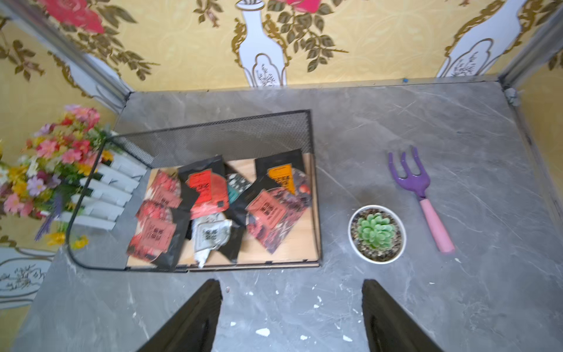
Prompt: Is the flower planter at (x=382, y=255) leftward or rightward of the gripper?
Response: right

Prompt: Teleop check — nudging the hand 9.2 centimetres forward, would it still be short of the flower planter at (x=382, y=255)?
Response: yep

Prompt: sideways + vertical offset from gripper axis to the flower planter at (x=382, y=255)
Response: right: 15.7 centimetres / down: 17.2 centimetres

